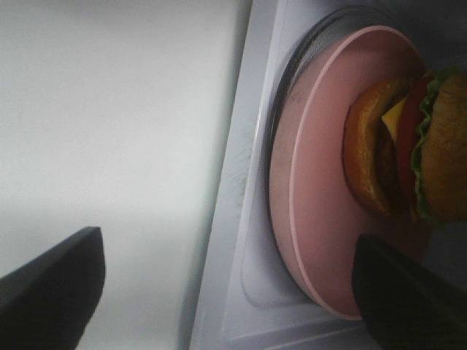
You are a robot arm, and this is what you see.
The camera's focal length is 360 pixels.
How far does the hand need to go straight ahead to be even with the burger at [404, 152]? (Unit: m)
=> Estimated 0.120 m.
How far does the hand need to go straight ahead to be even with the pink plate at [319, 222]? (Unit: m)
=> Estimated 0.137 m.
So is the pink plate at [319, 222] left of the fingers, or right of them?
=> Right, I think.
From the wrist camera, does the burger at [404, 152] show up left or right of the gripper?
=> It's right for the burger at [404, 152].
